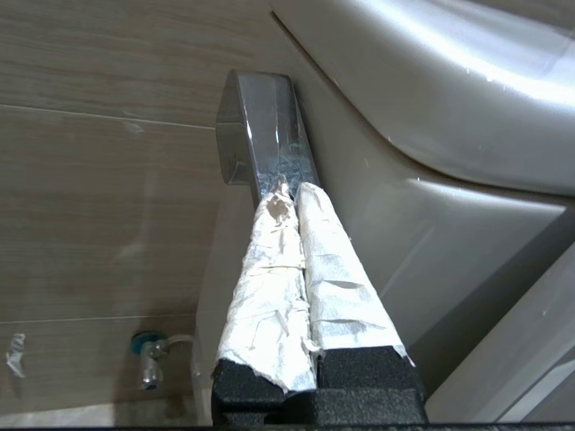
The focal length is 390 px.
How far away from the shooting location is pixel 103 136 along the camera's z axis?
0.35 metres

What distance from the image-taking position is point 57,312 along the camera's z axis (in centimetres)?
50.9

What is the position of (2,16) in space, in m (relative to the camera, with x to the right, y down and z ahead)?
(-0.202, -0.142, 0.260)

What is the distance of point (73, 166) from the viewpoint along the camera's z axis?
14.32 inches

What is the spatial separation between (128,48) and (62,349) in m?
0.48

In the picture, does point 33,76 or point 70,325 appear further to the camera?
point 70,325

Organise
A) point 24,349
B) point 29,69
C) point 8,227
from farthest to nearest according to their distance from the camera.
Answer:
point 24,349 → point 8,227 → point 29,69

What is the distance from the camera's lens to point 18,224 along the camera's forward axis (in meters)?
0.39

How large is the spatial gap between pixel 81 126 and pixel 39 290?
253 mm

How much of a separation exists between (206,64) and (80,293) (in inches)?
13.89

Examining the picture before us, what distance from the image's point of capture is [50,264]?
0.44 meters

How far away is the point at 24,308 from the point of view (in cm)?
48.0

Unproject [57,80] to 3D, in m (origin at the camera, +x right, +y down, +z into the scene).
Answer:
(-0.188, -0.110, 0.303)

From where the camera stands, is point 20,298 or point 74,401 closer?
point 20,298

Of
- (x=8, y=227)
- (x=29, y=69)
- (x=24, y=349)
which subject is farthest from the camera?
(x=24, y=349)

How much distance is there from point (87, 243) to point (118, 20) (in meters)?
0.26

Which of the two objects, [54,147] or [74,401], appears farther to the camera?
[74,401]

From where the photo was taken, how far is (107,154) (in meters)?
0.37

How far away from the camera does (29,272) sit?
0.44m

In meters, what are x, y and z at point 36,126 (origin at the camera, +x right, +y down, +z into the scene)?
(-0.221, -0.078, 0.324)

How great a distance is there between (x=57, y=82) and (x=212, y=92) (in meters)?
0.13

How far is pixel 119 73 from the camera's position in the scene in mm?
316

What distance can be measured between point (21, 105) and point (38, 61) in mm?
43
